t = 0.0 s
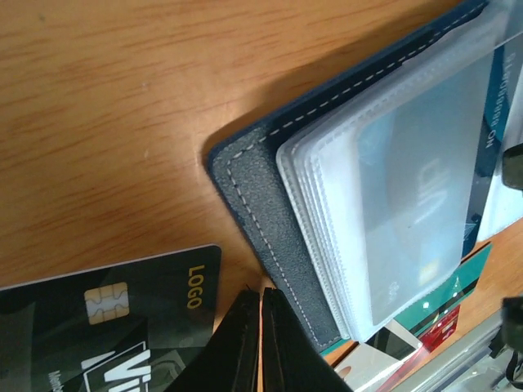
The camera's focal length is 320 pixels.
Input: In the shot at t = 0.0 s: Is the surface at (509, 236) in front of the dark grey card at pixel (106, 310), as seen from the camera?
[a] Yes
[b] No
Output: [b]
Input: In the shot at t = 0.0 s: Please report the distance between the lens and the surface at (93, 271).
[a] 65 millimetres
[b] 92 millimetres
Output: [a]
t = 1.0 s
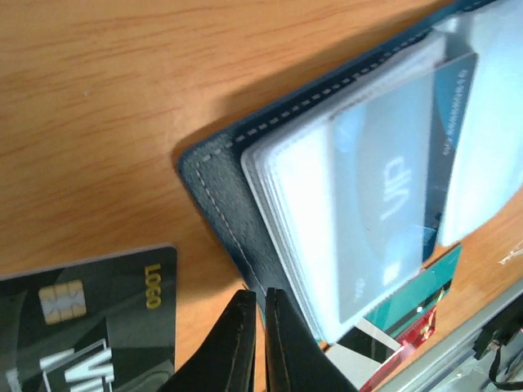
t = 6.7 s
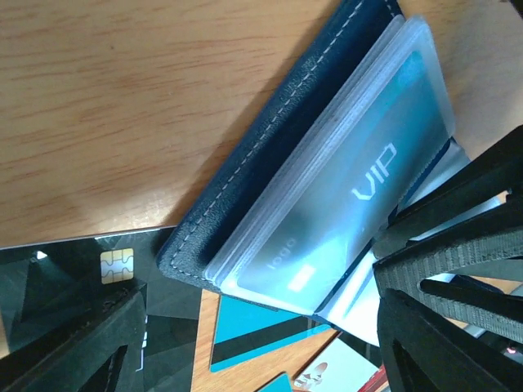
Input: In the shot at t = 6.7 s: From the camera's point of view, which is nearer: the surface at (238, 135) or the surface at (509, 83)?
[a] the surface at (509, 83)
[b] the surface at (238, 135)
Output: [b]
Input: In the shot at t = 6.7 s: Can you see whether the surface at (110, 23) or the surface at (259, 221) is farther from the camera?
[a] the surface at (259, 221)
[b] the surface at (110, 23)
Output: [a]
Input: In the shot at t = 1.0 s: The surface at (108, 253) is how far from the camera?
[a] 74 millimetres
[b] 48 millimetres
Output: [a]
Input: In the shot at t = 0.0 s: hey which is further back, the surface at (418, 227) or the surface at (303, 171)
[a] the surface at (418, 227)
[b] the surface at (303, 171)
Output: [a]
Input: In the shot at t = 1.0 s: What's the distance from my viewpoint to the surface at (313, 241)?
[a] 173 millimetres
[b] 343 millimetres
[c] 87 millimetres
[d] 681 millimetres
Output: [c]
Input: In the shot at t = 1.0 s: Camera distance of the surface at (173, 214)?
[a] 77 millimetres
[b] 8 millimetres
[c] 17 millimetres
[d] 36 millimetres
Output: [a]
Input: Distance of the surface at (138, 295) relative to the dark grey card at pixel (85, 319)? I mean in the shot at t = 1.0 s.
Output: 13 millimetres.
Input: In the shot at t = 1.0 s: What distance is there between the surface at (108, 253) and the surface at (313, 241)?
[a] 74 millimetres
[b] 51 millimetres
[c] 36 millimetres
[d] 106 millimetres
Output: [b]
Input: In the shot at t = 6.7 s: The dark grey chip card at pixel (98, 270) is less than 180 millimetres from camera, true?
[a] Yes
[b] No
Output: [a]
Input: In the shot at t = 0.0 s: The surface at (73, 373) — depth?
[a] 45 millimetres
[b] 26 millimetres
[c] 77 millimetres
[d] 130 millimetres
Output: [c]
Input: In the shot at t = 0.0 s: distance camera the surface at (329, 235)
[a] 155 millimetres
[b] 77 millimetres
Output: [b]
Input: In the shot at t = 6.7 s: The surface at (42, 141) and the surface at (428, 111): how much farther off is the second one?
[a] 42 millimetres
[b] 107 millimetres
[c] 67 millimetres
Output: [a]
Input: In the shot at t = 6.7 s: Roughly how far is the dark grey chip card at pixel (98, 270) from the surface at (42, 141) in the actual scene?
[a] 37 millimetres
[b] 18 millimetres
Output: [a]
